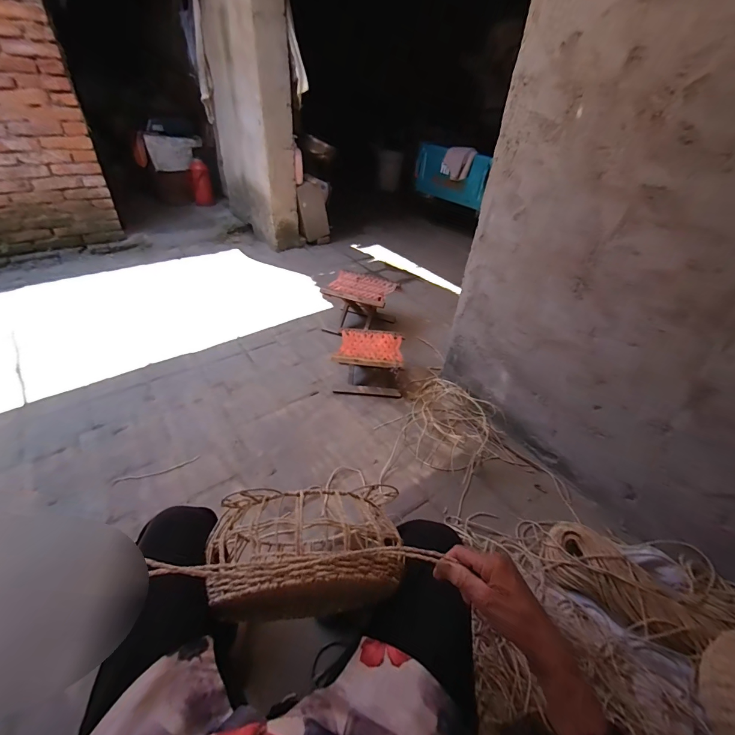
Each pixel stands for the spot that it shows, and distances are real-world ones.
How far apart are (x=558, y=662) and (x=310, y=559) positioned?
10.96 inches

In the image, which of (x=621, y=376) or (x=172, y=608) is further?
(x=621, y=376)

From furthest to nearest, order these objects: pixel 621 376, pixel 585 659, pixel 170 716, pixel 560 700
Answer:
pixel 621 376
pixel 585 659
pixel 170 716
pixel 560 700

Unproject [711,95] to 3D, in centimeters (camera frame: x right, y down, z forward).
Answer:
(64.9, -51.3, 68.1)

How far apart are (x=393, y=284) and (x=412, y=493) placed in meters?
1.091

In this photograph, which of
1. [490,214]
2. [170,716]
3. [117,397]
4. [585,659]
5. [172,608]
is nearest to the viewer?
[170,716]

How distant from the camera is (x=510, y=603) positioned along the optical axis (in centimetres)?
37.4

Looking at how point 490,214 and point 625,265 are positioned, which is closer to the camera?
point 625,265

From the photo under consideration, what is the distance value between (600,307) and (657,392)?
263 millimetres

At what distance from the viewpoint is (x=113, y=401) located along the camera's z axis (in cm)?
142.2

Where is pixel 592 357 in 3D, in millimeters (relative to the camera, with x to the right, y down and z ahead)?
(656, -29, 1051)

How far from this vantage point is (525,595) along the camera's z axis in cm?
37.5

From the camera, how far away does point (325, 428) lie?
135.8cm

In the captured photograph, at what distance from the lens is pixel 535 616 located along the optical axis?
362 mm

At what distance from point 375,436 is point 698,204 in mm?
1071

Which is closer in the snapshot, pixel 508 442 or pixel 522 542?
pixel 522 542

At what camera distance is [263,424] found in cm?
136.8

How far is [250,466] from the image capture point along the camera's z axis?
1.222 meters

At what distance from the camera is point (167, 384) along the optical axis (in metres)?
1.544

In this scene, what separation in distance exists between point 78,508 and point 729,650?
170.5cm

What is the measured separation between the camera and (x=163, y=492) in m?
1.133

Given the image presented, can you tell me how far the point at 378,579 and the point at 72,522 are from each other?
1.038 metres

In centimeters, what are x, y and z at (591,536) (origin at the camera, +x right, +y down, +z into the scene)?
(62.2, 46.9, 100.2)
